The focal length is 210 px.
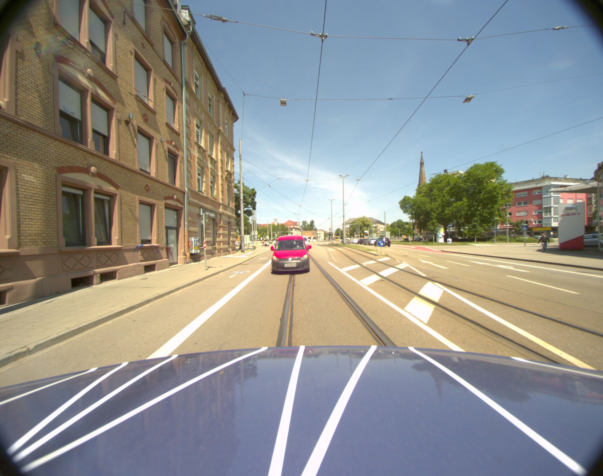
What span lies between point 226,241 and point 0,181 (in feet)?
49.9

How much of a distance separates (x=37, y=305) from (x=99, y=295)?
1.20 m

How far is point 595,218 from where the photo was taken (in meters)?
18.3

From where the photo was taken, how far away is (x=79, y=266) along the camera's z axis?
6.76 meters

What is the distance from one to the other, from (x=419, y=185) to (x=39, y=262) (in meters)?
85.9

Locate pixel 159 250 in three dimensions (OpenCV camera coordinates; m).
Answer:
(-7.27, 0.52, 10.72)

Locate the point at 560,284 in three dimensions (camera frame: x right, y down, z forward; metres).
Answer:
(8.37, 1.43, 6.86)

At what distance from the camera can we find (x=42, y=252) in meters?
5.81

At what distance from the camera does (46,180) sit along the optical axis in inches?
233

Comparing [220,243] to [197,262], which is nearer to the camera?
[197,262]

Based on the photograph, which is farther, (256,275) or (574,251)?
(574,251)

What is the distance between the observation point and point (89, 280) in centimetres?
704

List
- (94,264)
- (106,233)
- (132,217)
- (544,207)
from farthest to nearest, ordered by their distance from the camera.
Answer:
(544,207) > (132,217) > (106,233) > (94,264)

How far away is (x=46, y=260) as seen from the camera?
5881 millimetres

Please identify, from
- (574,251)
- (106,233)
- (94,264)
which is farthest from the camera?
(574,251)

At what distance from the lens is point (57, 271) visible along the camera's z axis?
20.2 feet

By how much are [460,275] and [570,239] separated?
23432mm

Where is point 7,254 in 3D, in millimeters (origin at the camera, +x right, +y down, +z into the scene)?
(-7087, 342, 5089)

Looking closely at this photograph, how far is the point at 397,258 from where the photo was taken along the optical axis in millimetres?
16011

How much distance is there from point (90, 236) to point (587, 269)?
2061 centimetres

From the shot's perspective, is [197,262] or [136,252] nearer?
[136,252]

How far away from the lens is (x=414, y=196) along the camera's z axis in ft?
233

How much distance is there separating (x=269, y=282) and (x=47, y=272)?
6.34m
